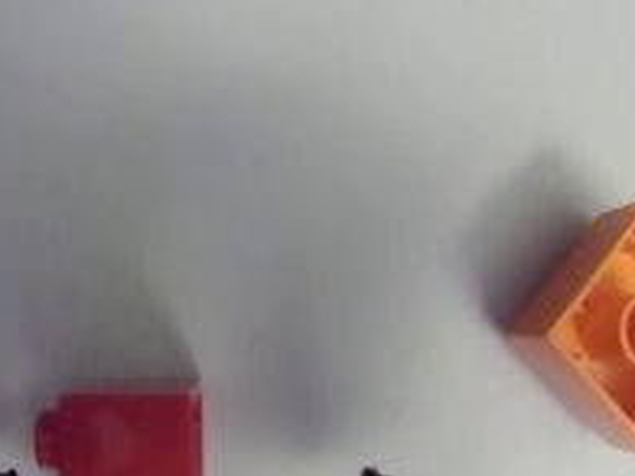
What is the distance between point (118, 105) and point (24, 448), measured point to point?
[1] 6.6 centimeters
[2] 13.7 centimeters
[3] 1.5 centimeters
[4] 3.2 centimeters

[1] 6.6 centimeters

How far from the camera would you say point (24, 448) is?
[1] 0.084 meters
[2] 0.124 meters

[2] 0.124 meters

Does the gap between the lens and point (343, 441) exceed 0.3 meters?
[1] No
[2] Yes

[1] No

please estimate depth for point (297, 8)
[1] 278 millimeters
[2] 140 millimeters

[2] 140 millimeters

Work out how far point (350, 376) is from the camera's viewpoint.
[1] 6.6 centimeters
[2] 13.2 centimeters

[2] 13.2 centimeters

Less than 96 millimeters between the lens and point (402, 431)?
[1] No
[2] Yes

[1] No

